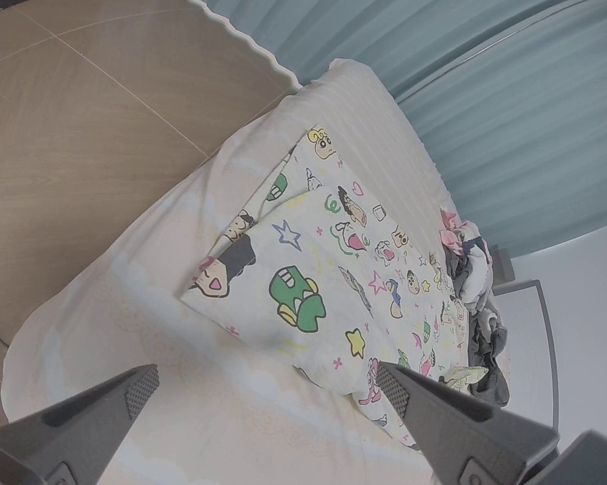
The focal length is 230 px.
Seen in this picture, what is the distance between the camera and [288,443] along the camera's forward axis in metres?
0.125

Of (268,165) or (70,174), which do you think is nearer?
(268,165)

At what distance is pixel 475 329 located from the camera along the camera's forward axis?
2.375 feet

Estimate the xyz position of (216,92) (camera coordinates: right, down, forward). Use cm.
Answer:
(-33.7, -62.4, 82.1)

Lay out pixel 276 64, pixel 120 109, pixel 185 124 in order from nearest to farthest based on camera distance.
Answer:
pixel 120 109, pixel 185 124, pixel 276 64

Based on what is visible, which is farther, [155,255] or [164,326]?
[155,255]

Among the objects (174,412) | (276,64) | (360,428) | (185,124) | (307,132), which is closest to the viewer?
(174,412)

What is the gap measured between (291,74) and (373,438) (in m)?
1.705

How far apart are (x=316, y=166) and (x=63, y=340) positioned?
289 mm

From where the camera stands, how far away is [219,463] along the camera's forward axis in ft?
0.307

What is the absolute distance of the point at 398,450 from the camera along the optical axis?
21.4 centimetres

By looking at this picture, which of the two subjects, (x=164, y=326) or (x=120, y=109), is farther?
(x=120, y=109)

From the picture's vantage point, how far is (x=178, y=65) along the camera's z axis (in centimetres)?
72.4

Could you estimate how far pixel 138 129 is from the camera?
0.538 m

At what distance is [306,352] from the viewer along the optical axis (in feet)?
0.477

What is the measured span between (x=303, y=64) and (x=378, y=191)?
4.355 feet

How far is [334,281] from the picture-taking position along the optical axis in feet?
0.618

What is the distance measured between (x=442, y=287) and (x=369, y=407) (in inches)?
14.92

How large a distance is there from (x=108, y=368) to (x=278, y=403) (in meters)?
0.104

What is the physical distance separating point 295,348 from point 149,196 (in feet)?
1.865

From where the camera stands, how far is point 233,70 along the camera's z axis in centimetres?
96.2

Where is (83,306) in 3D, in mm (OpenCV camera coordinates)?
(-129, 38, 98)

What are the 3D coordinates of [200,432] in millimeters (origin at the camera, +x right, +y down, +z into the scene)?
(-53, 105, 96)
